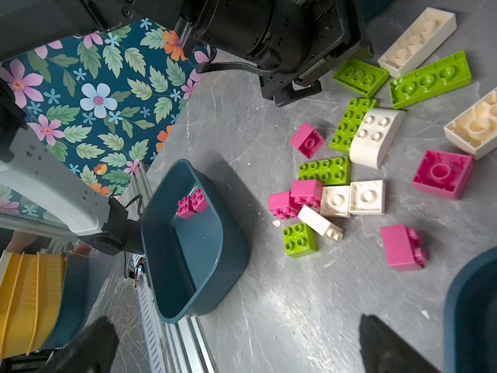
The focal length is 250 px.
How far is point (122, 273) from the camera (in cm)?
61.3
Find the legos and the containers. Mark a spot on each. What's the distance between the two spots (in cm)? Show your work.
Legos: at (323, 171), depth ≈ 30.5 cm
Containers: at (232, 260), depth ≈ 32.7 cm
Difference in the image plane ≈ 15.6 cm
Depth difference = 32.7 − 30.5 = 2.2 cm
Distance = √(difference in the image plane² + depth difference²) = √(15.6² + 2.2²) = 15.8 cm
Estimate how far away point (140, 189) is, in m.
0.729
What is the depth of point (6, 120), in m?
0.278
